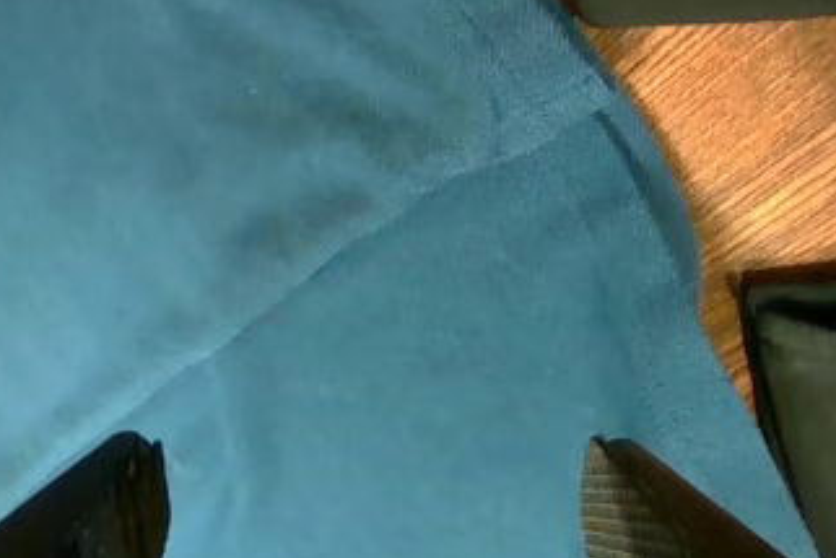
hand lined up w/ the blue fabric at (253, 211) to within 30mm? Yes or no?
No.
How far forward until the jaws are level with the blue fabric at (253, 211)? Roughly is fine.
7in.
